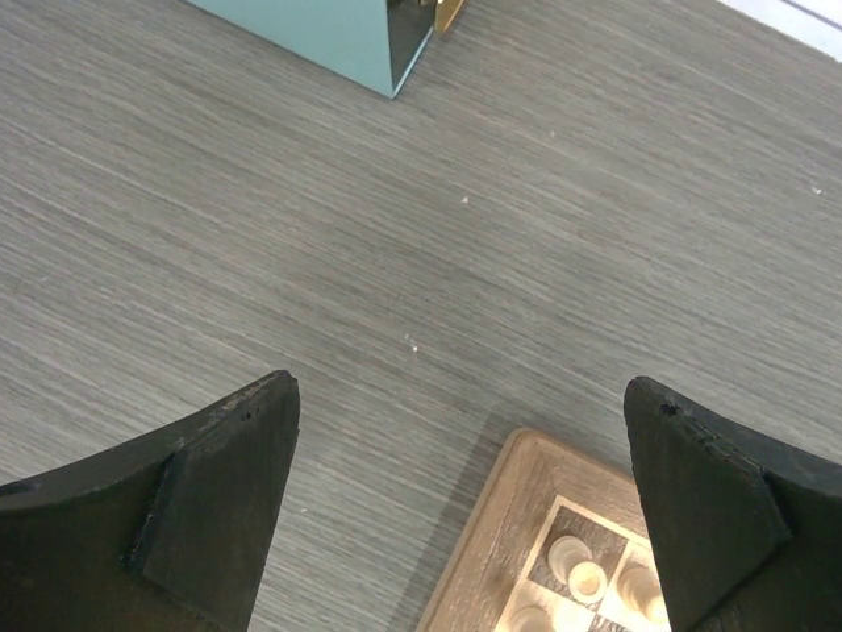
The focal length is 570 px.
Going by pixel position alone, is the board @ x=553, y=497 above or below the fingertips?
below
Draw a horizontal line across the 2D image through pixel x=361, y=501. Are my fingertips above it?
yes
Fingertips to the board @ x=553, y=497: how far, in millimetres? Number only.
96
